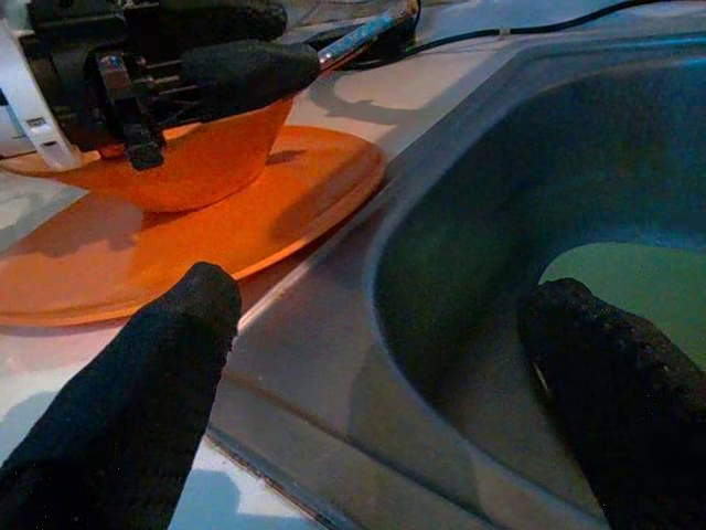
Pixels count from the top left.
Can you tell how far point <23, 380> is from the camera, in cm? 19.2 cm
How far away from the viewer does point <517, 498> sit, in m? 0.113 m
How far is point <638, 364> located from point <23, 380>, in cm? 23.2 cm
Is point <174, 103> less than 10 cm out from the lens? No
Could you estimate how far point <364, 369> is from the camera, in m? 0.151 m
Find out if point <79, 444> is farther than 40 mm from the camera Yes
